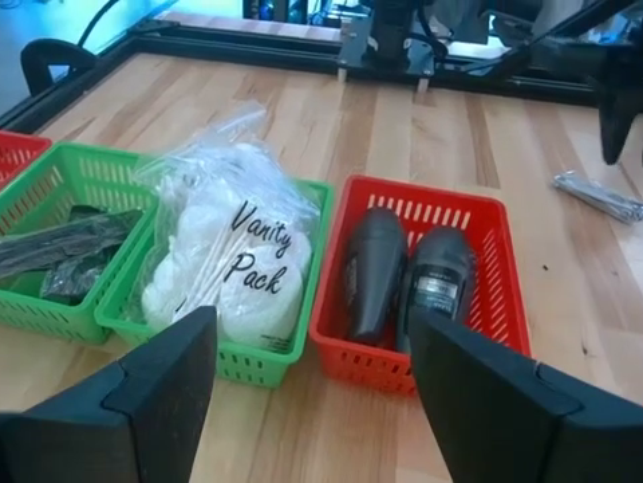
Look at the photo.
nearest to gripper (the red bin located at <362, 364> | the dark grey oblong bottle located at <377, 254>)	the red bin
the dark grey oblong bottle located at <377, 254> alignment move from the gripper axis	right by 53 mm and down by 48 mm
